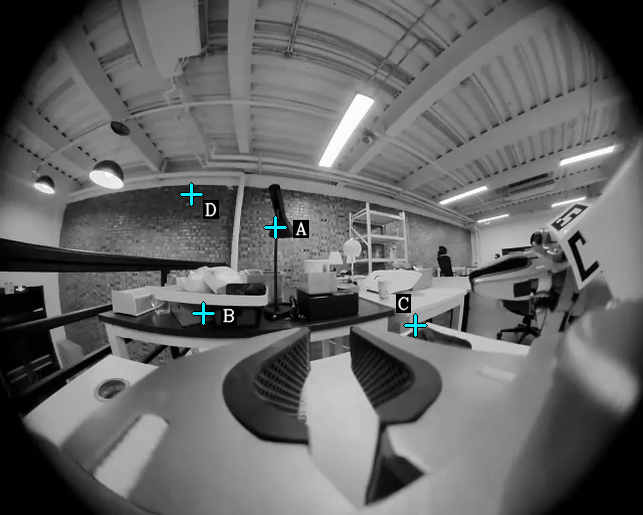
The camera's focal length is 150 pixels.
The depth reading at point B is 0.404 m.
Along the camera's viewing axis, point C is 0.546 m out.
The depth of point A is 0.595 m.
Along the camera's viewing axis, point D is 2.095 m out.
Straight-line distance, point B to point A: 0.409 m.
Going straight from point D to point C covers 3.435 m.
